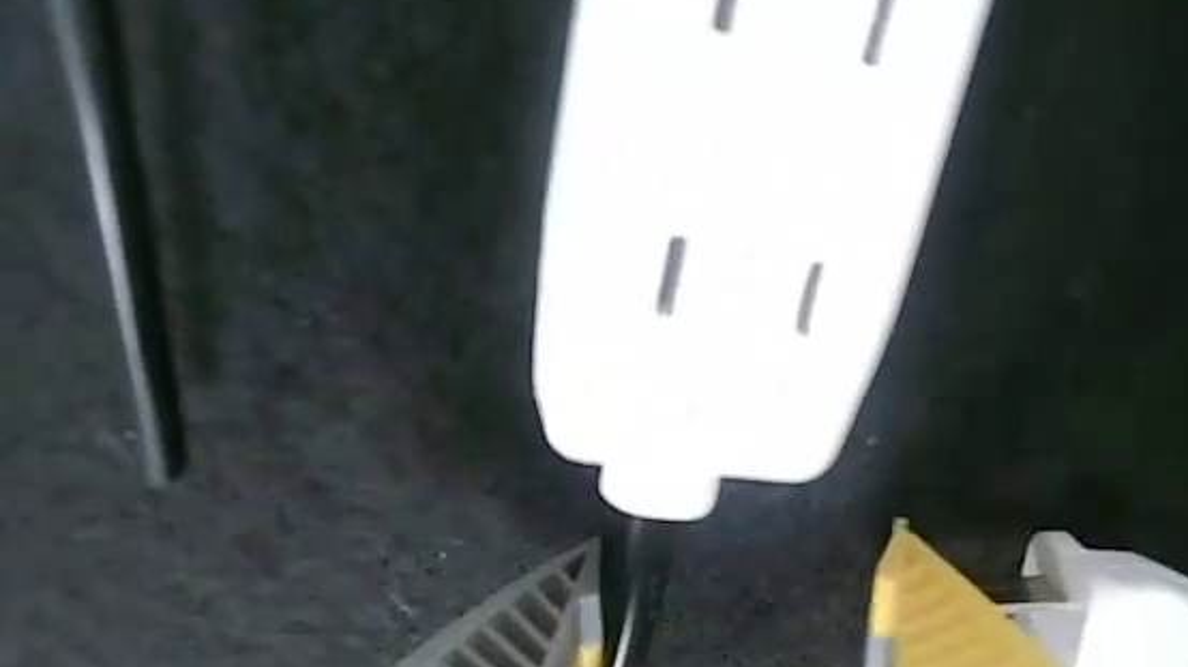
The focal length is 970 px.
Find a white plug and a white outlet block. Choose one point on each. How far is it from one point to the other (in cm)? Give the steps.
White plug: at (1169, 627), depth: about 11.9 cm
White outlet block: at (762, 198), depth: about 8.0 cm
Offset across the image: about 6.9 cm
Depth offset = 11.9 - 8.0 = 3.9 cm
Distance = sqrt(offset across the image^2 + depth offset^2) = sqrt(6.9^2 + 3.9^2) = 7.9 cm
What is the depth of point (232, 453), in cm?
11.0
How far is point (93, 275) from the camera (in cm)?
9.9
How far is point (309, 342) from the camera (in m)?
0.104
